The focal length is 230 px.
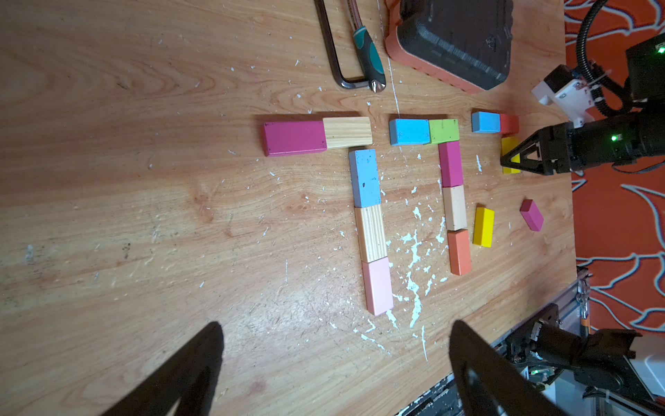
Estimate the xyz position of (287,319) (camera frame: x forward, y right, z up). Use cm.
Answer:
(23.6, -4.9, -11.3)

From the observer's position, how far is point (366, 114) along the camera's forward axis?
28.1 centimetres

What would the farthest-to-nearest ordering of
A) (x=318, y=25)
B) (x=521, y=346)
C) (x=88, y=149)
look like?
(x=521, y=346), (x=318, y=25), (x=88, y=149)

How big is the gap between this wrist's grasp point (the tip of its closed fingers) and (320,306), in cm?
16.9

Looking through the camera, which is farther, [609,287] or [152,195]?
[609,287]

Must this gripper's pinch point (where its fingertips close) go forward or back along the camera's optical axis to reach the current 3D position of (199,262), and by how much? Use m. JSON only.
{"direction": "forward", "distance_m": 0.105}

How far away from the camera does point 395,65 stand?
0.986 feet

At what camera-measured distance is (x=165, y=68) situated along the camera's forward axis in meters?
0.19

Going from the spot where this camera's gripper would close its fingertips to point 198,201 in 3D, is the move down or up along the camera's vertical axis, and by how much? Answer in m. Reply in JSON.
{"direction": "up", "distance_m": 0.050}

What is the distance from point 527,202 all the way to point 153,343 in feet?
1.94

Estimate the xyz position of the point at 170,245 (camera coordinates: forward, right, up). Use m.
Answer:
(0.190, -0.135, -0.034)

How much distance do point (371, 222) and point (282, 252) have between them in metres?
0.10

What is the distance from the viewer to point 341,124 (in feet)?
0.81

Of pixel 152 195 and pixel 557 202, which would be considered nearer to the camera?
pixel 152 195

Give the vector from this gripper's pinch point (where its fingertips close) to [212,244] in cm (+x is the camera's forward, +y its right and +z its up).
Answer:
(10.9, -10.9, 1.5)

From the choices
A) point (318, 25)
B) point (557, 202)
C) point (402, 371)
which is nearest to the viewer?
point (318, 25)

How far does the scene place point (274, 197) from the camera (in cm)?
22.9

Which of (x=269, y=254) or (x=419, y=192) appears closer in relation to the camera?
(x=269, y=254)

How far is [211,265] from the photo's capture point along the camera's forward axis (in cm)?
20.4

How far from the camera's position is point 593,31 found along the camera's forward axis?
549mm

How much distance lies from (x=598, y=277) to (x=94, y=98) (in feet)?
3.27

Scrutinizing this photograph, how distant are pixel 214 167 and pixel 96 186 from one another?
79 mm

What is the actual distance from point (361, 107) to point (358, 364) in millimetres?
286

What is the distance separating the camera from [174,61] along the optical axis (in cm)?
19.0

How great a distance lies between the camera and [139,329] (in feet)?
0.59

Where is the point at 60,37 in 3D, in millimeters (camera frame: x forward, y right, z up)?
(160, -190, 105)
